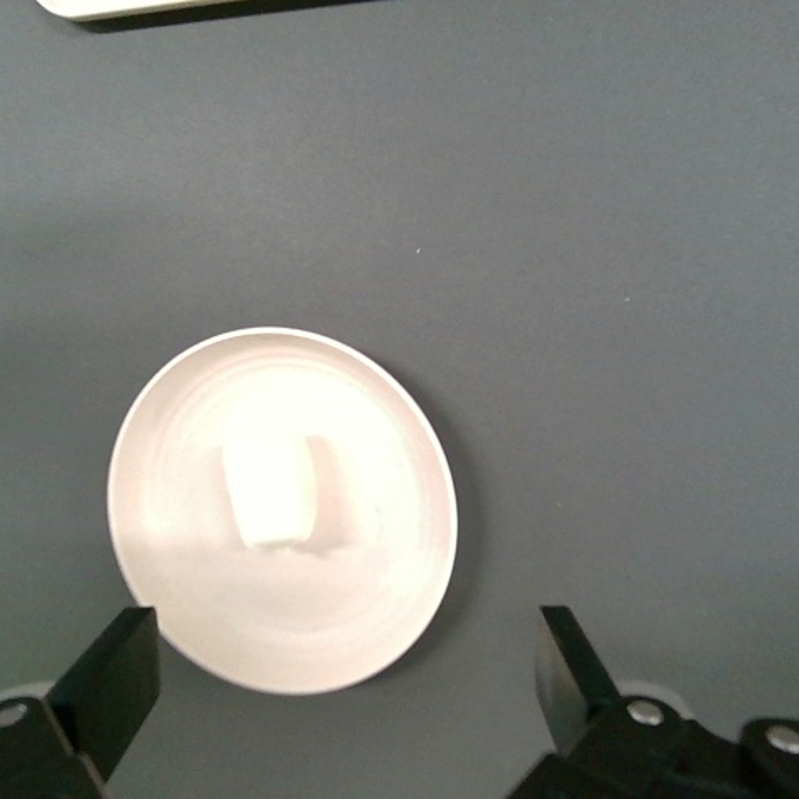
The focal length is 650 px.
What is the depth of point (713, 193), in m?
0.307
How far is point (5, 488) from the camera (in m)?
0.408
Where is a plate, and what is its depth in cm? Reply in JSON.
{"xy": [308, 616], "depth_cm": 36.0}
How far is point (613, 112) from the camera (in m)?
0.314
